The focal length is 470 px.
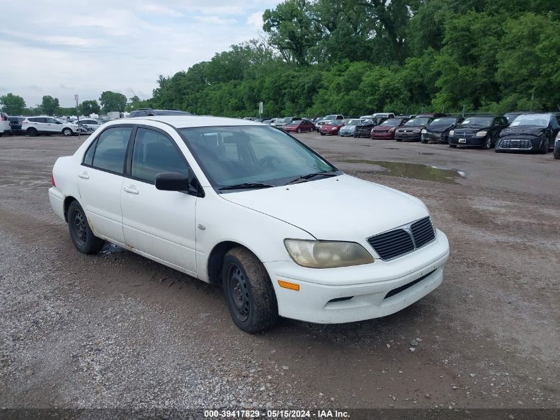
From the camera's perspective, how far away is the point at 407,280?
3438mm

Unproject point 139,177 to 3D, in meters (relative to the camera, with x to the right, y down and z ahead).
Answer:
(-1.37, -0.32, 4.63)

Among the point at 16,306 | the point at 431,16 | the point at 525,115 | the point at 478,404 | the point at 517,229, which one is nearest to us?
the point at 478,404

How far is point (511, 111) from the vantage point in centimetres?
3123

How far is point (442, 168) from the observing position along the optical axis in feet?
46.3

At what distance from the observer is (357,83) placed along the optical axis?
172 feet

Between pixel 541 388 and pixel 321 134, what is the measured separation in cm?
3627

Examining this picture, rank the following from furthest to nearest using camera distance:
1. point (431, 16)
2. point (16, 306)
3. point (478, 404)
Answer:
point (431, 16)
point (16, 306)
point (478, 404)

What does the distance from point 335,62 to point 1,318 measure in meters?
63.9

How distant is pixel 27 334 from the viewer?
12.5ft

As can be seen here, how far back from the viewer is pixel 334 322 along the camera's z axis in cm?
332

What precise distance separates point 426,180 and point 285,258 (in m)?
9.21

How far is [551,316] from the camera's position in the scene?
13.2 feet

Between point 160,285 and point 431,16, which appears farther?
point 431,16

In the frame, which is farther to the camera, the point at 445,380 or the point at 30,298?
the point at 30,298

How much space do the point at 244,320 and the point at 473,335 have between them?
1799 mm

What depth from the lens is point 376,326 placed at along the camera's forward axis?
3.89 m

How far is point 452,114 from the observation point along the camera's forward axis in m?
34.7

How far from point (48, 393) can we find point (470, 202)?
783cm

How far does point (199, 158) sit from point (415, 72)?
44.6 meters

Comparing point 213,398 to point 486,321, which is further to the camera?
point 486,321

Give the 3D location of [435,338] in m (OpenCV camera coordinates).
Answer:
(1.20, 0.99, 3.69)

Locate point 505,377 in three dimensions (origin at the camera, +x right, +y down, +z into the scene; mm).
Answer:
(1513, 1118, 3178)
